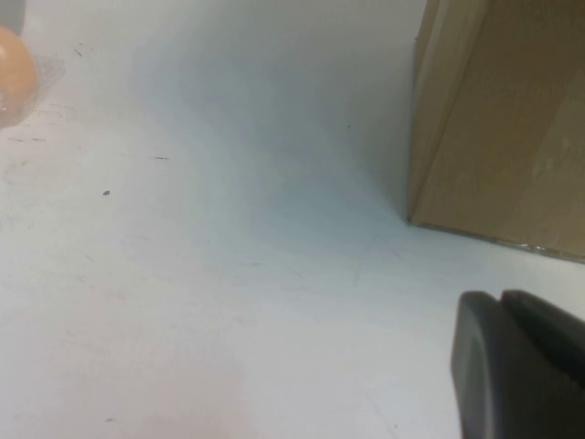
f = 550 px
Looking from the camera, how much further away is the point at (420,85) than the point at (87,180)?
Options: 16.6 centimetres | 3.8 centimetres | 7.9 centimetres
7.9 centimetres
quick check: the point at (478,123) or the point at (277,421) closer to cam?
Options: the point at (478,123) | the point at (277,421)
the point at (277,421)
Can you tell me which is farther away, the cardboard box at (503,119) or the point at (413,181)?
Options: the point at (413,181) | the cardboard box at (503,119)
the point at (413,181)
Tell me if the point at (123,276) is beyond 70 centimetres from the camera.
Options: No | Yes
No
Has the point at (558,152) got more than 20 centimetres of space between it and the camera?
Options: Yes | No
Yes
